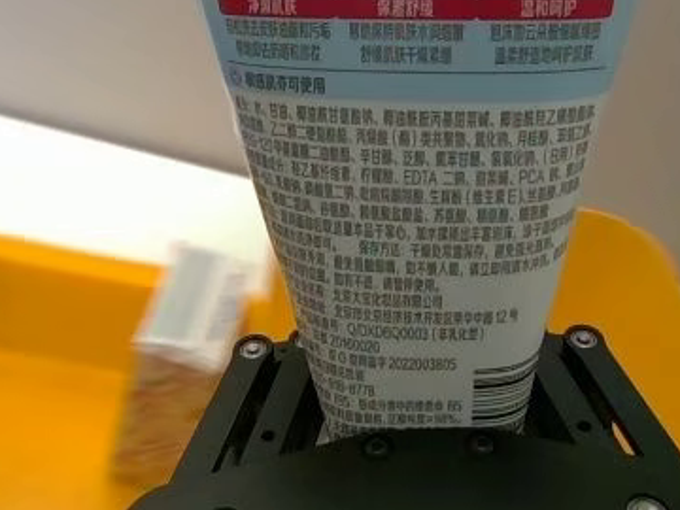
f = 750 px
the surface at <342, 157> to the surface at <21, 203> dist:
421mm
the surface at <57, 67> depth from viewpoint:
510mm
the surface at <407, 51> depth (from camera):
84mm
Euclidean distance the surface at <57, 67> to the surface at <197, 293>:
284mm
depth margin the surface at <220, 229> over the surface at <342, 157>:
394mm
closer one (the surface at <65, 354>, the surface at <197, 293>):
The surface at <197, 293>
